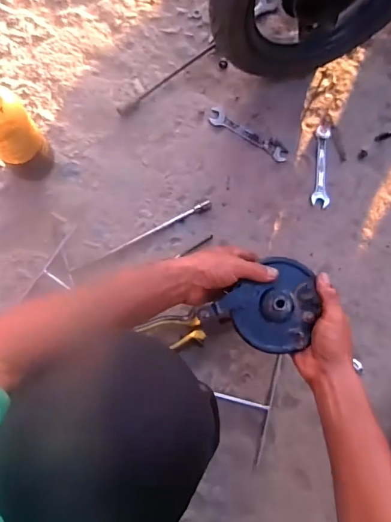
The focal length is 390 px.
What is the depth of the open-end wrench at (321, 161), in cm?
71.7
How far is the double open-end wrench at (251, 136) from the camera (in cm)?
71.5
